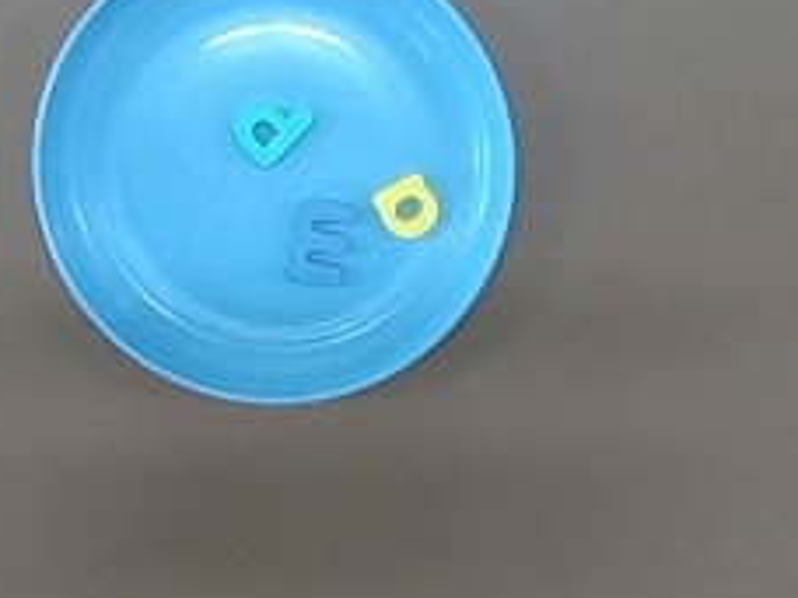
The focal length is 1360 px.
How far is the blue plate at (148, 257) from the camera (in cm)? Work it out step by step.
Physical span: about 19.8 cm
Opposite edges: (33, 166), (516, 166)
Span in the image = 516 - 33 = 483 px
Depth = focal length * physical span / span in the image = 1360 * 19.8 / 483 = 55.8 cm
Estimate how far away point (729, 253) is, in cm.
58.9
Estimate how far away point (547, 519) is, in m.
0.61
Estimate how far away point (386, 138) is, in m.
0.57
